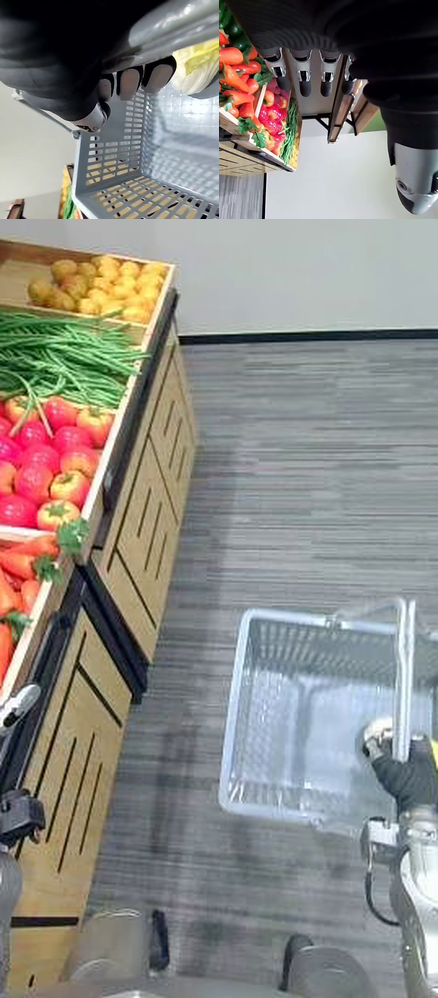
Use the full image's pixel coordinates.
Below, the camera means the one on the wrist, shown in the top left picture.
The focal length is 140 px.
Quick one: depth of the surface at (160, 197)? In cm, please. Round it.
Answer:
25 cm
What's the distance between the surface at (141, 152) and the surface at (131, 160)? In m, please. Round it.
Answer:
0.03 m
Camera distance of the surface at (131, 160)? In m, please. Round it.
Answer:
0.32 m
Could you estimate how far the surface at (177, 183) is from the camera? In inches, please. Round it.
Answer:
11 in
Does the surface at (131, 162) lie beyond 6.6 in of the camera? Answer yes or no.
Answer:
yes
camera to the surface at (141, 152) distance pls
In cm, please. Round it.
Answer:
34 cm
